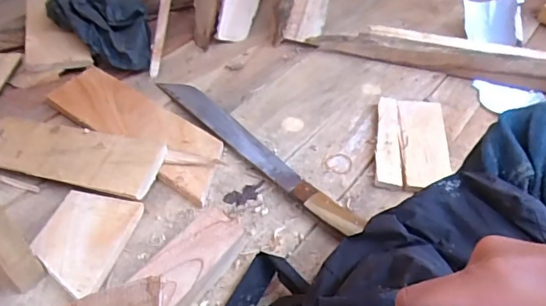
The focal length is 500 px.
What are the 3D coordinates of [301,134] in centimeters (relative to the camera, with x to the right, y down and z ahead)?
(4.1, -2.6, 72.0)

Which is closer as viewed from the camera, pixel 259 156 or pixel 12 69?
pixel 259 156

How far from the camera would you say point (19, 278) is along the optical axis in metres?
0.502

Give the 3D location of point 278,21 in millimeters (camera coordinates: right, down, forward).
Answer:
(10, -232, 887)

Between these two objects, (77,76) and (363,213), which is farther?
(77,76)

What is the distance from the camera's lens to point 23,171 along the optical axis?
0.626m

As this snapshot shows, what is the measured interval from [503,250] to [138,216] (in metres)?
0.446

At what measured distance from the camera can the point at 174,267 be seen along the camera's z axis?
515mm

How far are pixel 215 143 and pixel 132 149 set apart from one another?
11.1 cm

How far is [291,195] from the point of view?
0.622 m

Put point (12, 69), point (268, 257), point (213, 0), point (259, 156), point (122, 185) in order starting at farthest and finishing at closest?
point (213, 0)
point (12, 69)
point (259, 156)
point (122, 185)
point (268, 257)

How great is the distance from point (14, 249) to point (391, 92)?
57.7 cm

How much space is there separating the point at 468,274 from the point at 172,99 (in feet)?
2.017

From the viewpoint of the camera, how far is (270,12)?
951 mm

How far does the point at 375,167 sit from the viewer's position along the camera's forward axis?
0.681 meters

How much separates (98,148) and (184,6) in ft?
1.435

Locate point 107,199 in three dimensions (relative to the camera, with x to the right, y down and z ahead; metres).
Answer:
(-0.198, 0.056, 0.598)

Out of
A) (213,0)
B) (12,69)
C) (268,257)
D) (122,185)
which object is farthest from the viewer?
(213,0)

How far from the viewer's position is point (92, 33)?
77.6 centimetres

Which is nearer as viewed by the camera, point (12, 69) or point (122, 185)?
point (122, 185)

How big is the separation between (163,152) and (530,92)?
1.960 ft

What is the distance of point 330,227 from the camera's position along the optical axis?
23.15 inches

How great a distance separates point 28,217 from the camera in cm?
59.8
